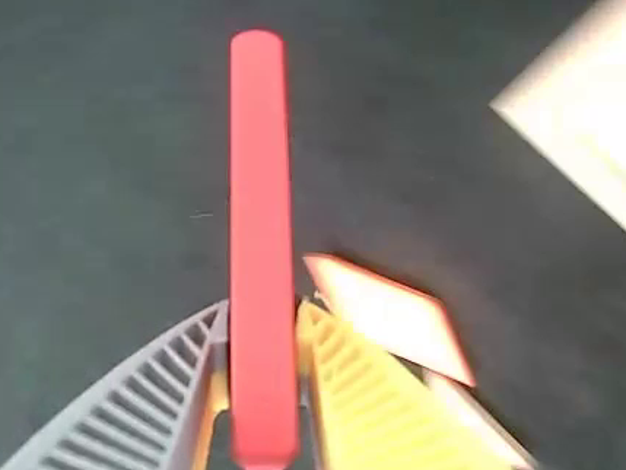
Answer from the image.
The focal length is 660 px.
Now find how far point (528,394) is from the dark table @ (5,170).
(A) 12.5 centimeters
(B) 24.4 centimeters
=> (B)
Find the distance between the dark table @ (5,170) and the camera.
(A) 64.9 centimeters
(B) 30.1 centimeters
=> (B)
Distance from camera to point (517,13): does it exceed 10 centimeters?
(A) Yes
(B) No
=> (A)
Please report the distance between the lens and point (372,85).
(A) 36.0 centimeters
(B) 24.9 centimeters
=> (B)
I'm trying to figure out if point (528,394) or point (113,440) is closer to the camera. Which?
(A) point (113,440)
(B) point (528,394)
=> (A)
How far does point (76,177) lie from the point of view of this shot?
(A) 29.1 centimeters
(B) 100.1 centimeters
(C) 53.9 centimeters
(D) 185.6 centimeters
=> (A)
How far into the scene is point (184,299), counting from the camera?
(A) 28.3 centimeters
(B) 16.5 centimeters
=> (A)
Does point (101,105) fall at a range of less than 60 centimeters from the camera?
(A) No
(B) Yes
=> (B)
